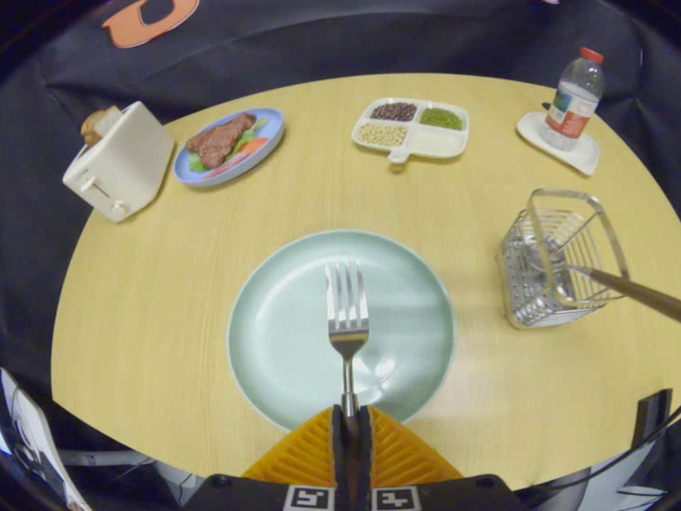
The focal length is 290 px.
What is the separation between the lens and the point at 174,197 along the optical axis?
15.74 inches

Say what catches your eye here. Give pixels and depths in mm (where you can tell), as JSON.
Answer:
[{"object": "fork", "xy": [347, 314]}, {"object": "pale green plate", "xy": [282, 350], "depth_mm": 237}, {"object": "wire cutlery holder", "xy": [543, 269]}, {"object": "bench", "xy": [156, 296], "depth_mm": 302}, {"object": "wooden-handled utensil", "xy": [633, 292]}]

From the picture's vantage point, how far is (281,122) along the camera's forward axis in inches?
15.37

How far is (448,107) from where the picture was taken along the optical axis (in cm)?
38.7

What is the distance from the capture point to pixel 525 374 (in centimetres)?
18.8

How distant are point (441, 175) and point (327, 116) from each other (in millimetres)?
246

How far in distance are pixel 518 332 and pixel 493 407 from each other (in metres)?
0.078

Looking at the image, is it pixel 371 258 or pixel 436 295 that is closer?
pixel 436 295

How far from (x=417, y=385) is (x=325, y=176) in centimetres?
28.6

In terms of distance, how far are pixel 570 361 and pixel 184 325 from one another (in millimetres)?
389

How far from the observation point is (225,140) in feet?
1.301

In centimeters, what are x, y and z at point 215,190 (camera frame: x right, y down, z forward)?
(-18.1, -11.1, 38.2)

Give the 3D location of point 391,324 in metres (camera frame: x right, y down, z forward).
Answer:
(0.042, 0.065, 0.233)

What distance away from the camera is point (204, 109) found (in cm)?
63.6

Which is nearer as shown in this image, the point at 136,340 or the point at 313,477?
the point at 313,477

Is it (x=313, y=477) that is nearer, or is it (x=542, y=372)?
(x=313, y=477)

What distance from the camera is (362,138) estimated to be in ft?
1.188

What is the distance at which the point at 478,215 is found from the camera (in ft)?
0.927
